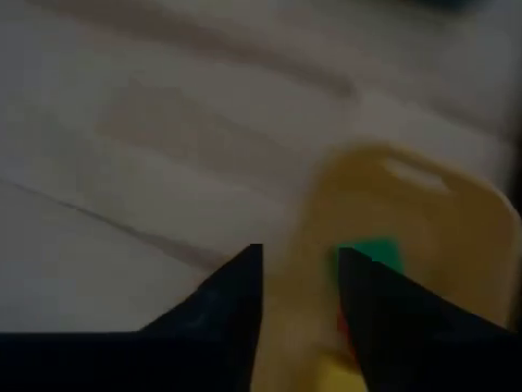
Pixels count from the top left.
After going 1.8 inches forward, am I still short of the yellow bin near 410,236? yes
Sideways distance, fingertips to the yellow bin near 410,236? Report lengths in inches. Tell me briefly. Maybe 2.9 inches right.
